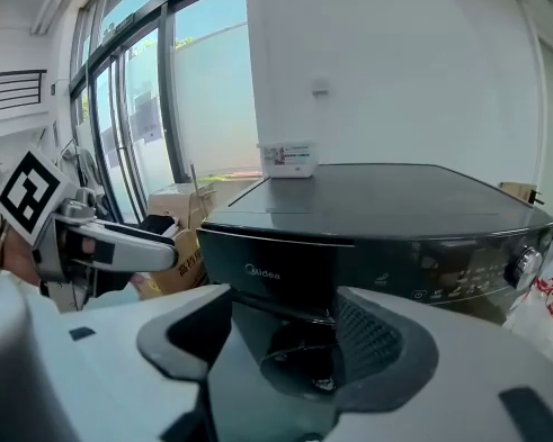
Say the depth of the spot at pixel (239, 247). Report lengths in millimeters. Approx. 204 millimetres.
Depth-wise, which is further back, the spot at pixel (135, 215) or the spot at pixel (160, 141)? The spot at pixel (135, 215).
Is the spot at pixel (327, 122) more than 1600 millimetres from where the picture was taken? No.
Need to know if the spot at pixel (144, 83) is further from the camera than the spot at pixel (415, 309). Yes.
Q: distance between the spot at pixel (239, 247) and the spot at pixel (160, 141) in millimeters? Approx. 1766 millimetres.
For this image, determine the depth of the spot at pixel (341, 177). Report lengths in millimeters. Approx. 380 millimetres.
